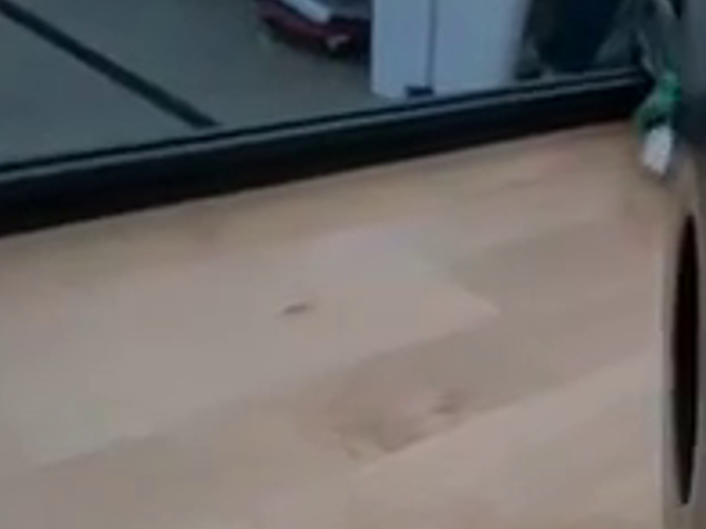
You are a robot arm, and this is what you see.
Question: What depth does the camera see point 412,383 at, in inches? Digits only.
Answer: 14.0

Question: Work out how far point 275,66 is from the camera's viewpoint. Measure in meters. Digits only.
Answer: 3.272

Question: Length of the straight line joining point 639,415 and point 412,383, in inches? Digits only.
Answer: 2.7

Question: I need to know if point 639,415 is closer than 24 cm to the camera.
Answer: No.

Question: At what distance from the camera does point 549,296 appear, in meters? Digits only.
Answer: 0.412

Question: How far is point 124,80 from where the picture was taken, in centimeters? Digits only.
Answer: 305.1

